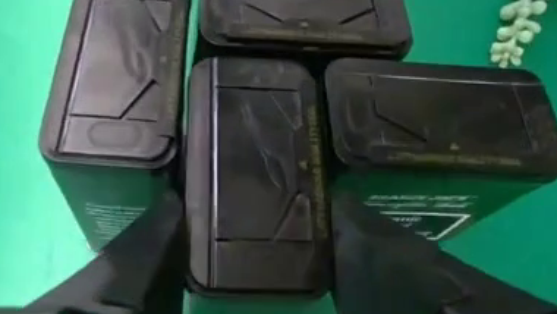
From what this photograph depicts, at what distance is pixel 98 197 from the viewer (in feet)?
0.371

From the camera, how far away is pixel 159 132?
10.4cm

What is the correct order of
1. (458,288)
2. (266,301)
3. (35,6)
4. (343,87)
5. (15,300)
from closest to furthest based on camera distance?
(458,288) < (266,301) < (343,87) < (15,300) < (35,6)

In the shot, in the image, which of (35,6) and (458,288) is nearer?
(458,288)

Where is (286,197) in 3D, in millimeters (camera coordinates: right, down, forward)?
(1, 8, 102)

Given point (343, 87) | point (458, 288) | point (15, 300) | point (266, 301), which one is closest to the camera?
point (458, 288)

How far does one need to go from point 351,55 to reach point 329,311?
0.096m

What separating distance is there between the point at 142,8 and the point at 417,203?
88 millimetres

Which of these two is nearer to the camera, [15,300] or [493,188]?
[493,188]

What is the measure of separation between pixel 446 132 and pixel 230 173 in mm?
53

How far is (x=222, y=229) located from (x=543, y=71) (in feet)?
0.691

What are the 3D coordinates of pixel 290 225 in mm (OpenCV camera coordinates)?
(2, 14, 99)

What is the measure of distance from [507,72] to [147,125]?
3.68 inches

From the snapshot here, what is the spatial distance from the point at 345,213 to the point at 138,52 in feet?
0.203

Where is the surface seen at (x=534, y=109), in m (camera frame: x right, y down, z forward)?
(0.062, -0.012, 0.127)

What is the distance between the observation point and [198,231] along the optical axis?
0.096 metres

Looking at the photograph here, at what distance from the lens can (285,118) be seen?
0.110 meters

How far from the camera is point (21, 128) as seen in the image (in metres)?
0.182

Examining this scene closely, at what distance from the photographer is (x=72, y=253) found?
16.6 centimetres

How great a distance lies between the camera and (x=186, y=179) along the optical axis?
0.102 meters

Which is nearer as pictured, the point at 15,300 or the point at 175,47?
the point at 175,47

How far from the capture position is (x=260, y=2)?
125mm

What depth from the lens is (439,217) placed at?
5.63 inches
